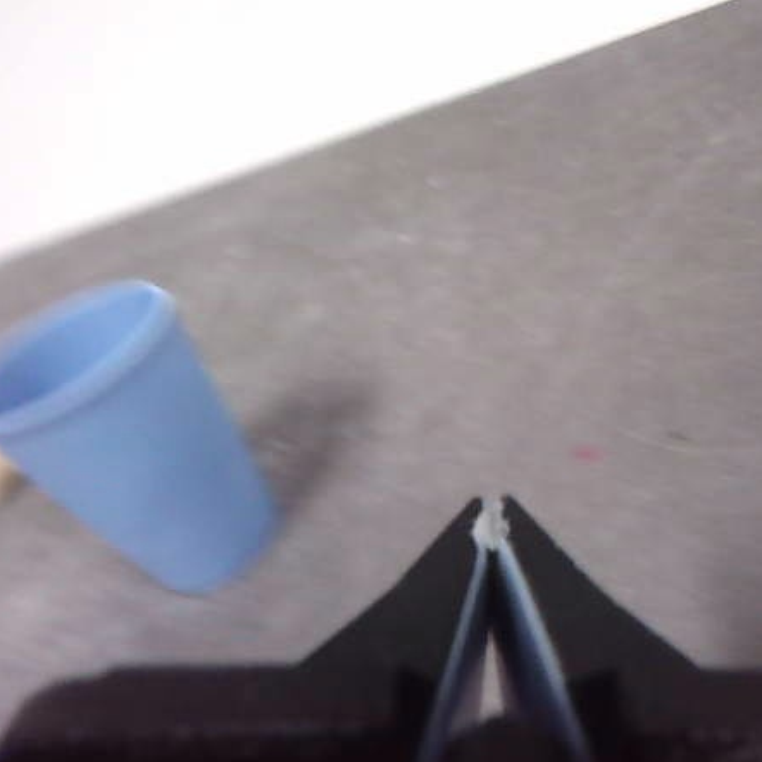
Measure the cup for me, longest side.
About 5.0 inches.
